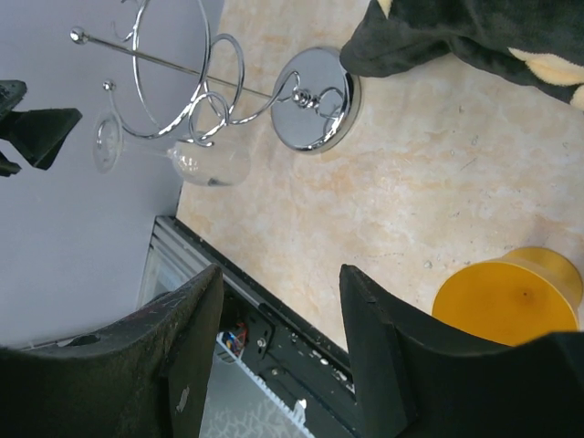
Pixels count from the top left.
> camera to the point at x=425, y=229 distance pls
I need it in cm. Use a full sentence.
As far as I can tell, the point at x=425, y=229 is 41.7 centimetres from the camera.
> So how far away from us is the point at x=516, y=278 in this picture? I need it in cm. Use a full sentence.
The camera is separated from the point at x=516, y=278 by 30.4 centimetres.
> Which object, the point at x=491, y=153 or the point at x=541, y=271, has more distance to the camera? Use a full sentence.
Between the point at x=491, y=153 and the point at x=541, y=271, the greater distance from the camera belongs to the point at x=491, y=153.
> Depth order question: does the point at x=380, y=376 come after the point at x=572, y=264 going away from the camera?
No.
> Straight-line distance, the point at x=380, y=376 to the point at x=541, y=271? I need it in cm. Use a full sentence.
The Euclidean distance from the point at x=380, y=376 to the point at x=541, y=271 measures 18.9 centimetres.
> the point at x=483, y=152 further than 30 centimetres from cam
Yes.
